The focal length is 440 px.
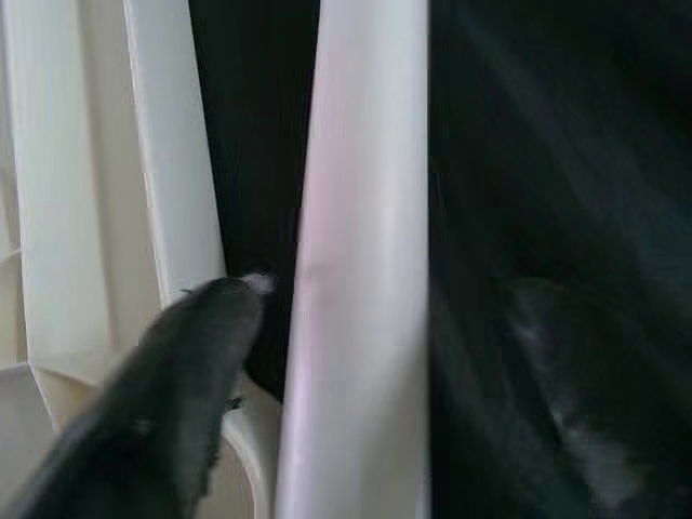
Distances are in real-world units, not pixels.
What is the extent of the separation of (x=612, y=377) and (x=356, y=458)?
0.052m

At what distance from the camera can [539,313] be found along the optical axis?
0.281ft

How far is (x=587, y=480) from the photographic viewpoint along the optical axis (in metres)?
0.068

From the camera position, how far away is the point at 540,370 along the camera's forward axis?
0.081 metres

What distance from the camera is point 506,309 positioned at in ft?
0.302

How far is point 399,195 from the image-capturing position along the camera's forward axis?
4.82 inches

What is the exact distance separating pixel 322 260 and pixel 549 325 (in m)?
0.055

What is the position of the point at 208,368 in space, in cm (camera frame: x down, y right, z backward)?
(1.9, -2.2, -7.2)

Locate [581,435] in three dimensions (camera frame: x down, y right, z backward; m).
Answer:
(0.030, 0.038, -0.070)

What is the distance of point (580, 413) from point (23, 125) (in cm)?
23.6

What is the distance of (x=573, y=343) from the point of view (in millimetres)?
77

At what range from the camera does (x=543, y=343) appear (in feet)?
0.269

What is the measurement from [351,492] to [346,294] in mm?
43

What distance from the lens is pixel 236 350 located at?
8.4 centimetres

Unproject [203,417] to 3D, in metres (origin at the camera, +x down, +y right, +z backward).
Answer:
(0.026, -0.022, -0.068)

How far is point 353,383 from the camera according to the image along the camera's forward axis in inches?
3.81
